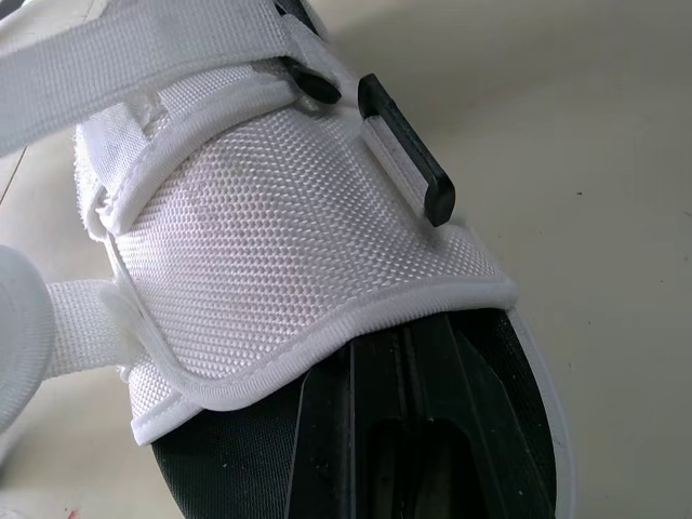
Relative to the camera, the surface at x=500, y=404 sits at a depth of 6.1 cm.
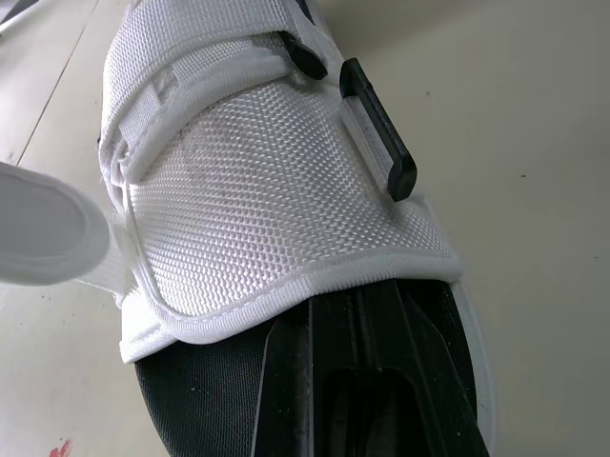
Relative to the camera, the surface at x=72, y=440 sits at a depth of 16.1 cm.
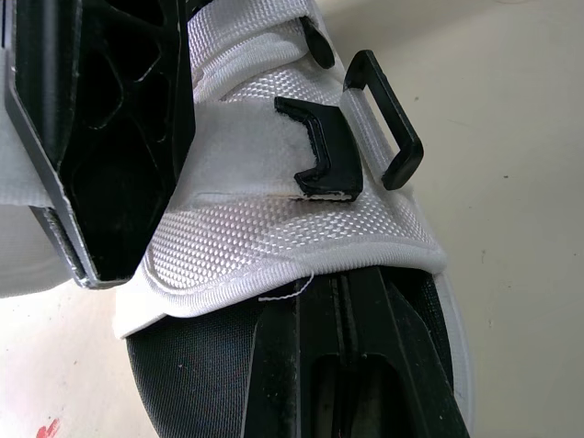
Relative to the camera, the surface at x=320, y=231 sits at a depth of 7.5 cm.
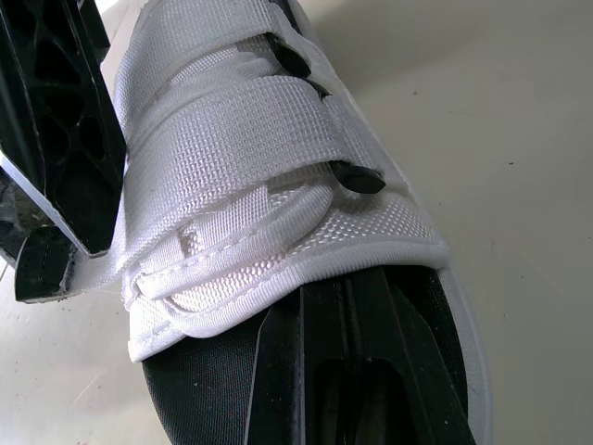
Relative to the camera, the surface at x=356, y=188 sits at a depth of 7.6 cm.
